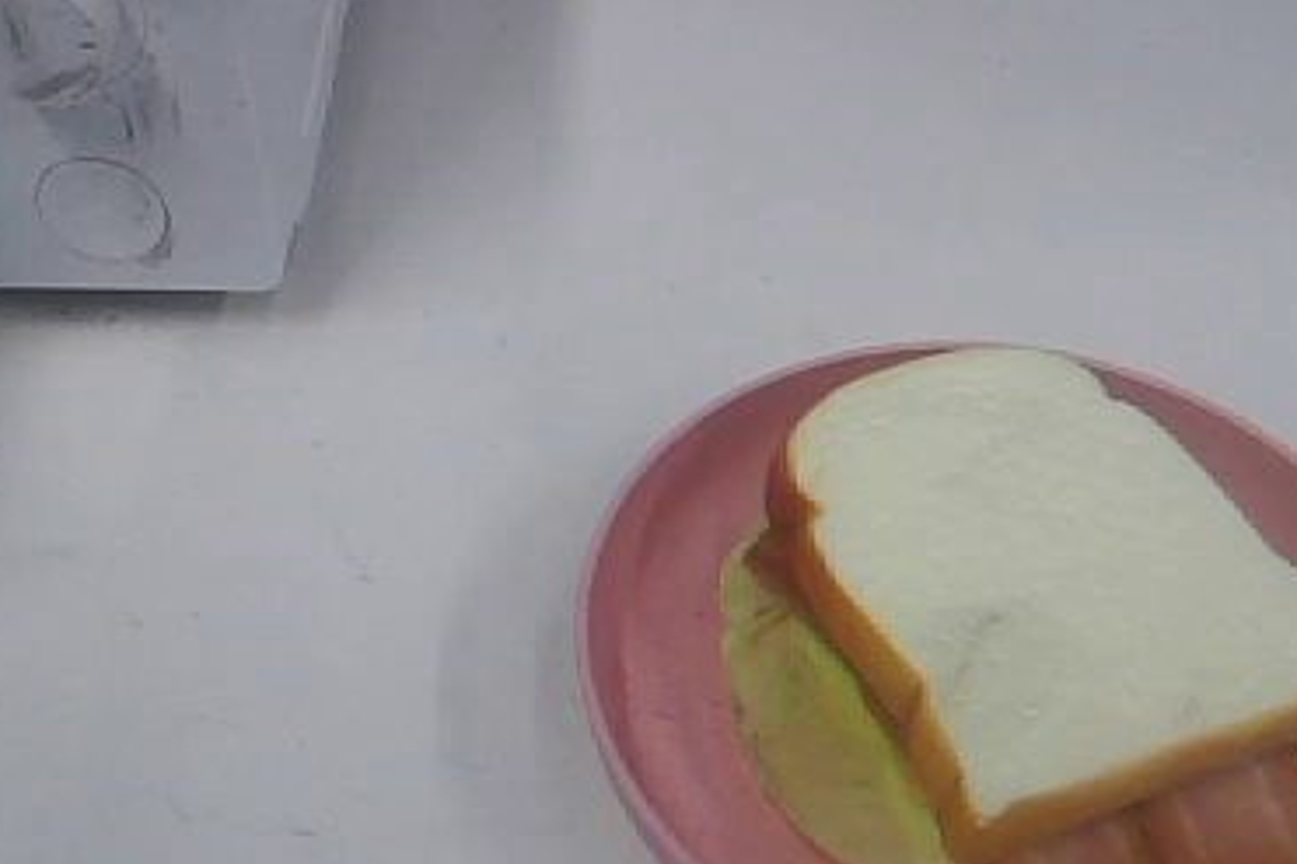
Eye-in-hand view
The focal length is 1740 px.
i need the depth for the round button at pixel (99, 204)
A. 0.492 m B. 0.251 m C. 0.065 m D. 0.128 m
A

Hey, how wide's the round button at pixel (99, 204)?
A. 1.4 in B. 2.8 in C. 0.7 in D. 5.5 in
A

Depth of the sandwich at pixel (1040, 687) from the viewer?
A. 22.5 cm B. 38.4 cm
B

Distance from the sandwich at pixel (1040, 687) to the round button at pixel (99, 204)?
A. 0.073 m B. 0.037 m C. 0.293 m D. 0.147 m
C

